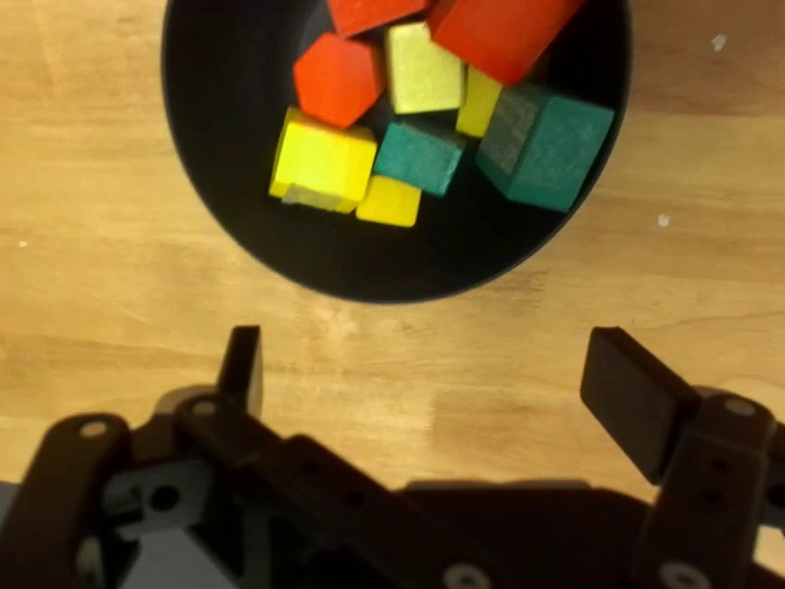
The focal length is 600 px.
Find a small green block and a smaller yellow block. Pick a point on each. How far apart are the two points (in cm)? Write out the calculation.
Small green block: pixel (546, 132), depth ≈ 21.3 cm
Smaller yellow block: pixel (389, 206), depth ≈ 27.8 cm
Gap in the image plane ≈ 5.0 cm
Depth gap = 27.8 − 21.3 = 6.5 cm
Total distance = √(gap in the image plane² + depth gap²) = √(5.0² + 6.5²) = 8.2 cm
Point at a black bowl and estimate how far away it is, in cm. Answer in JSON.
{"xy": [236, 42], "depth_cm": 26.3}
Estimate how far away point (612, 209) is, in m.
0.288
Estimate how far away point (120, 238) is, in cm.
35.8
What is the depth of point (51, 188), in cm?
35.2
